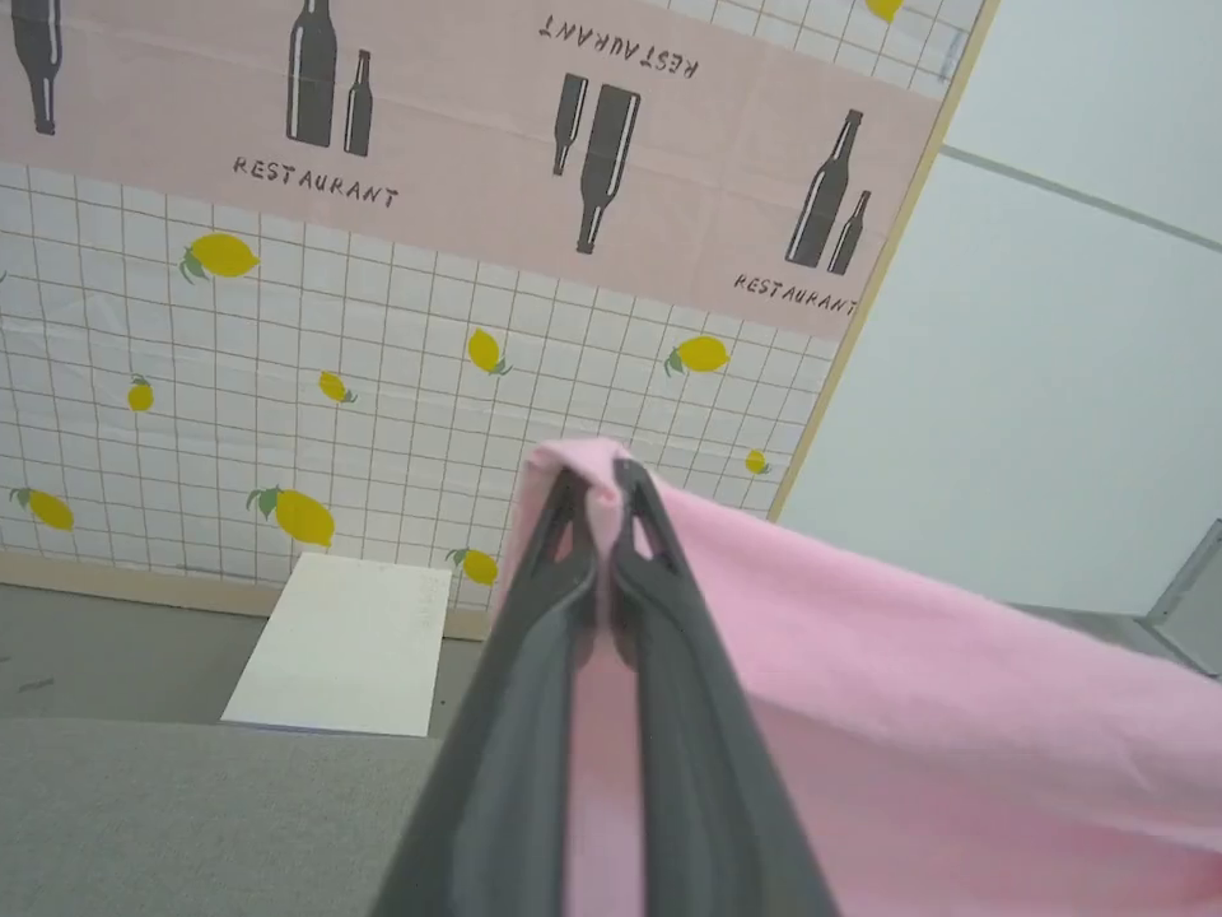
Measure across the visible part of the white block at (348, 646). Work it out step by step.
Real span ~ 22.1 cm
Edge pixels: (260, 635), (437, 659)
Apparent span = sqrt((437 - 260)**2 + (659 - 635)**2) = 179 px
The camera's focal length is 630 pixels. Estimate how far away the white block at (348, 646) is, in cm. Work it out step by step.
Distance from the camera = focal length * real span / apparent span = 630 * 22.1 / 179 = 77.8 cm
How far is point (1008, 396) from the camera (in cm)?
110.5
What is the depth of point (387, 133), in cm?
66.8
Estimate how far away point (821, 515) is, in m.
1.185
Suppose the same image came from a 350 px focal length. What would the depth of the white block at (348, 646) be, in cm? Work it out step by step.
Distance from the camera = focal length * real span / apparent span = 350 * 22.1 / 179 = 43.2 cm
